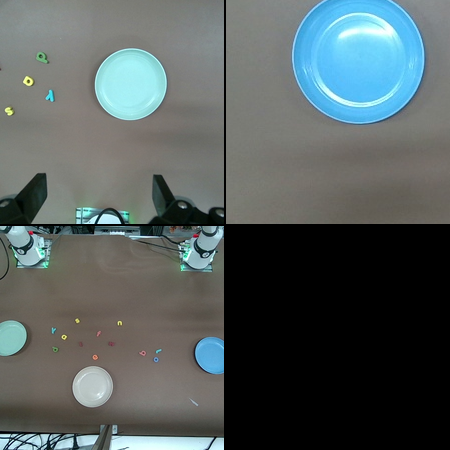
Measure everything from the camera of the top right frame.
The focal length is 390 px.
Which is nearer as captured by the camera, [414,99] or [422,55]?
[422,55]

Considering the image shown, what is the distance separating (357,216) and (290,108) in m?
0.207

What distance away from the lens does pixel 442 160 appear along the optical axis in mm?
610

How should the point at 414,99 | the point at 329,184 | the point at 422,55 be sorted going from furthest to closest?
the point at 329,184
the point at 414,99
the point at 422,55

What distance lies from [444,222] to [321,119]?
0.262m

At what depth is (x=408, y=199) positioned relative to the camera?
62.9 cm

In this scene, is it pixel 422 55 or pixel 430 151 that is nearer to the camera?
pixel 422 55

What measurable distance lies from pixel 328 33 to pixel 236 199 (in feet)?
1.018

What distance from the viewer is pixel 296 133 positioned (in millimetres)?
644

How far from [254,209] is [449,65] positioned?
0.394 m

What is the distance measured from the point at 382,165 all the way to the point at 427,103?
124 mm

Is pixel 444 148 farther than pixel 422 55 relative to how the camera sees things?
Yes

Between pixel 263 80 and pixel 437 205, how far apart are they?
0.343m

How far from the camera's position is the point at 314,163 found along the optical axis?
0.646 metres

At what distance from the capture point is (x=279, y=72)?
633mm

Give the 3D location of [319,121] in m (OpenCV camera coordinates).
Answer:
(-0.027, 0.015, 0.634)

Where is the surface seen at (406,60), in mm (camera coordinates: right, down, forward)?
(106, -79, 587)

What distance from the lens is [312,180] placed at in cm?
65.1

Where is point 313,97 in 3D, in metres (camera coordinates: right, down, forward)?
(-0.035, -0.023, 0.612)

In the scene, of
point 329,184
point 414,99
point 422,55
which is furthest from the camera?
point 329,184

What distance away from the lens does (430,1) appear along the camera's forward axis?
57.5cm

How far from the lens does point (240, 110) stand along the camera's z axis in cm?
65.3

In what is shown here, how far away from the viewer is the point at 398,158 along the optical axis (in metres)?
0.621
